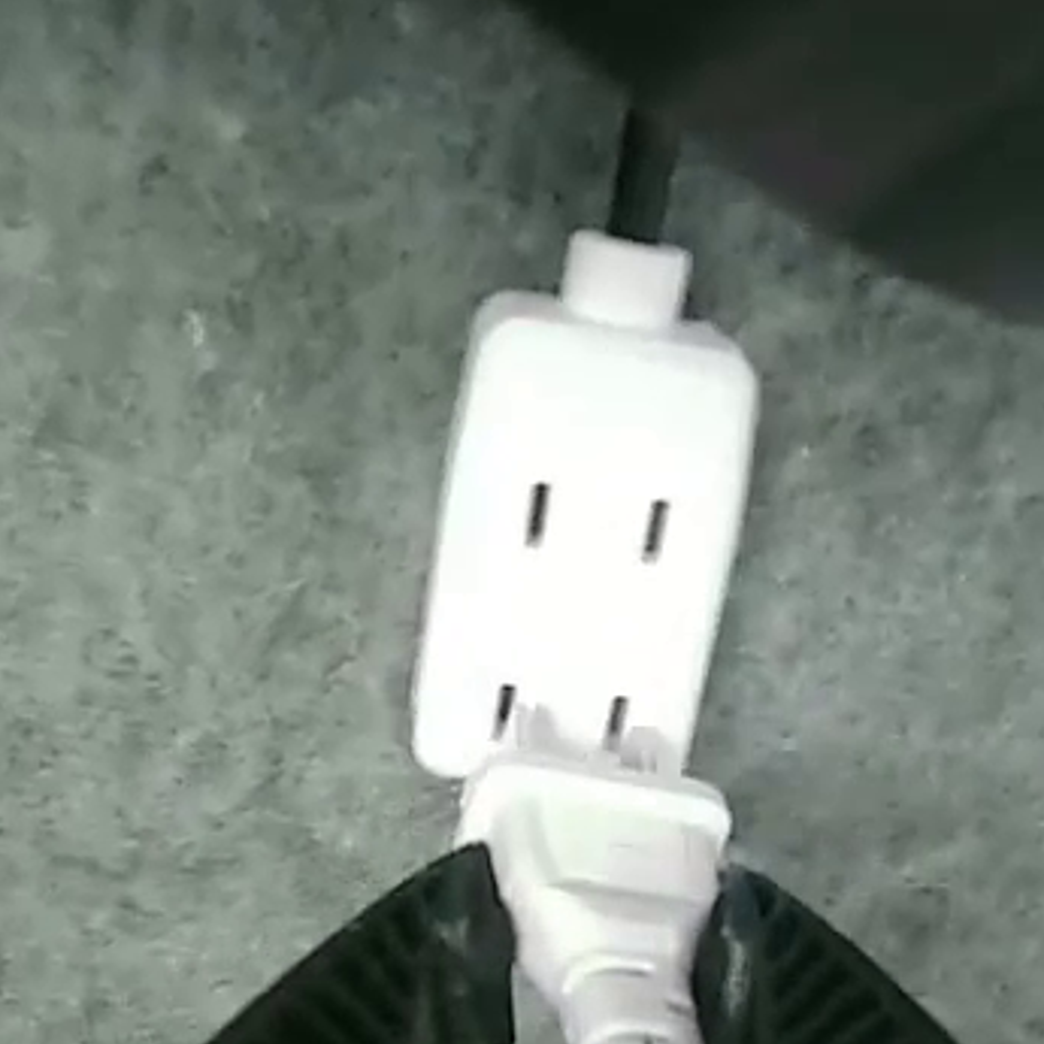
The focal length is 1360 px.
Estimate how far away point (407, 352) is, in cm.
14.6
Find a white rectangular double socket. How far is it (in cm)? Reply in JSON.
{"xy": [606, 410], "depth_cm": 13.2}
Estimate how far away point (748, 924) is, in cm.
11.6
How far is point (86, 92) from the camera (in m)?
0.133
